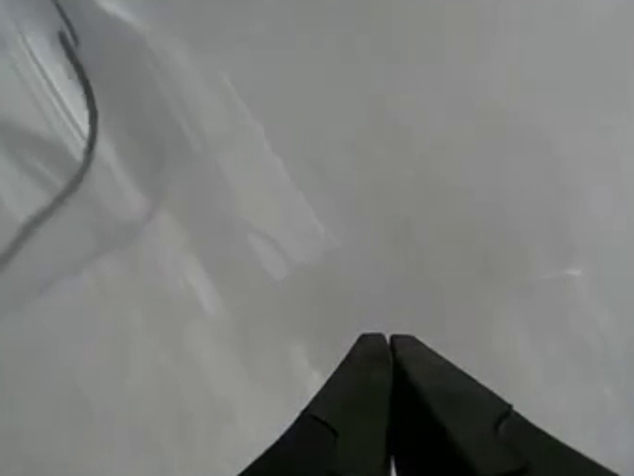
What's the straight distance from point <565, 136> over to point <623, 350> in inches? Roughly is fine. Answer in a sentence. The distance from point <565, 136> to point <623, 350> is 4 inches.
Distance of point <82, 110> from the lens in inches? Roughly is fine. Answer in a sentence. The camera depth at point <82, 110> is 11 inches.
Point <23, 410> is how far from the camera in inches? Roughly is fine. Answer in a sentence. In camera coordinates, point <23, 410> has a depth of 11 inches.
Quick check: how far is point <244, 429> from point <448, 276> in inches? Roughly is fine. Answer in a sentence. The vector from point <244, 429> to point <448, 276> has a length of 5 inches.
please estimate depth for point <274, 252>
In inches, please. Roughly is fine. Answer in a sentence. The distance between the lens and point <274, 252> is 11 inches.
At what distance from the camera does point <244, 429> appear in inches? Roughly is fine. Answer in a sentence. From the lens, point <244, 429> is about 11 inches away.
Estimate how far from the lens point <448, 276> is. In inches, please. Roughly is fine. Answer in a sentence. In camera coordinates, point <448, 276> has a depth of 11 inches.
